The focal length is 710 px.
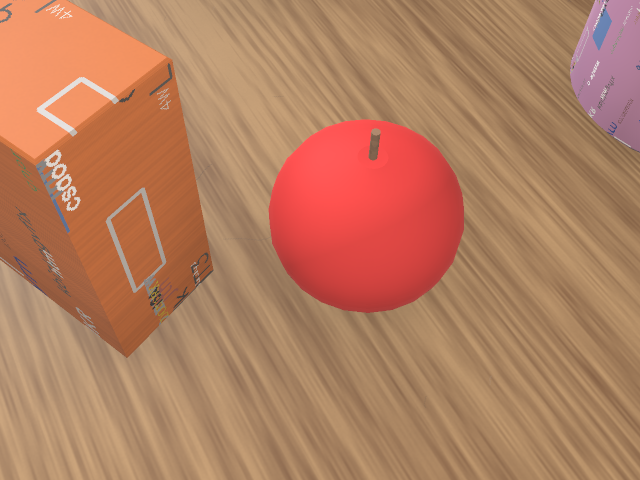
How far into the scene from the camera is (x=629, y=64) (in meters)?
0.250

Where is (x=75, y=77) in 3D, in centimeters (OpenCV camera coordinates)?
(-5.5, -3.7, 16.0)

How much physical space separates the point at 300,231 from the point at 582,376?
10.1 cm

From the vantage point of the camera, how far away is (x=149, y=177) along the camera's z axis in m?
0.182

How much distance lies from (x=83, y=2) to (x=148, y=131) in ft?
0.599

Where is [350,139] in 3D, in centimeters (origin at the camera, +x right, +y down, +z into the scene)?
(0.9, -2.9, 20.3)

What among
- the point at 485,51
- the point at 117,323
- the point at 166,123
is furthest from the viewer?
the point at 485,51

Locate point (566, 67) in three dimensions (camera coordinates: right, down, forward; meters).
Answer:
(0.105, -0.074, 0.303)

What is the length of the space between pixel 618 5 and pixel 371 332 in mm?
142

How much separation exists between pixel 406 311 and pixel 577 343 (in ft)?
0.182

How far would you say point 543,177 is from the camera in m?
0.268

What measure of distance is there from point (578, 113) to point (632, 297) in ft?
0.281

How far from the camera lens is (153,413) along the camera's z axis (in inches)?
8.37

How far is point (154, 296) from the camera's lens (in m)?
0.216

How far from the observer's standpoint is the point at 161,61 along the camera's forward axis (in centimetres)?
16.3

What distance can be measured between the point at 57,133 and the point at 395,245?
0.298 ft

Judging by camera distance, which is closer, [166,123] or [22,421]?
[166,123]

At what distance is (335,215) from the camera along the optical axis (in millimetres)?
193

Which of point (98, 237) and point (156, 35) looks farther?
point (156, 35)

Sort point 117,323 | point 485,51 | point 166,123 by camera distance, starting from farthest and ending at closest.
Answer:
point 485,51 > point 117,323 > point 166,123

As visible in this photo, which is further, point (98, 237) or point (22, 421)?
point (22, 421)

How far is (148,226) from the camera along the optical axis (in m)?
0.193

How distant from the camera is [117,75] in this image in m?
0.160
